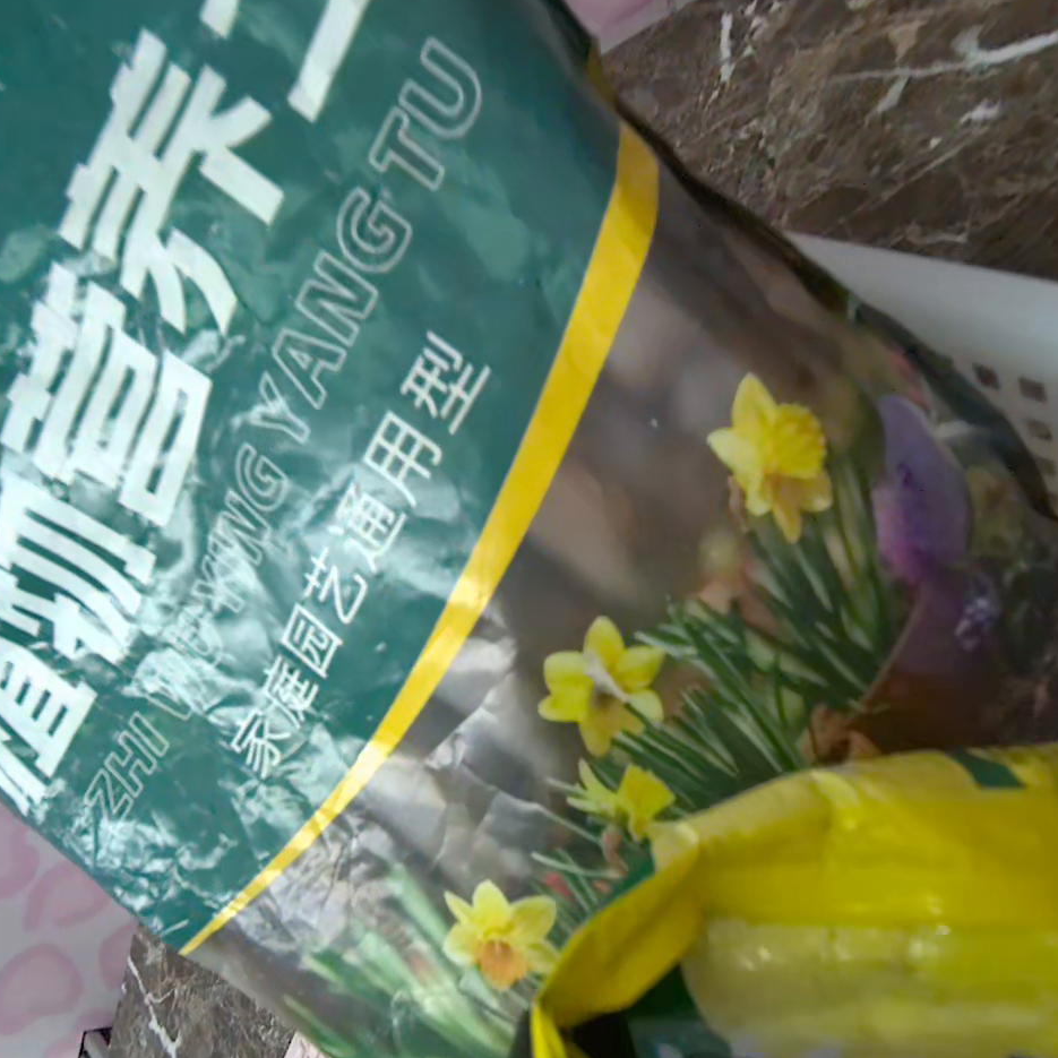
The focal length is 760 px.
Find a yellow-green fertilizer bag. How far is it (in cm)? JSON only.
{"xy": [364, 492], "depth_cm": 12.6}
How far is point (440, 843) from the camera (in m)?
0.149
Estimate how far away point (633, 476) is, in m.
0.127
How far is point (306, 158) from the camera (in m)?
0.112
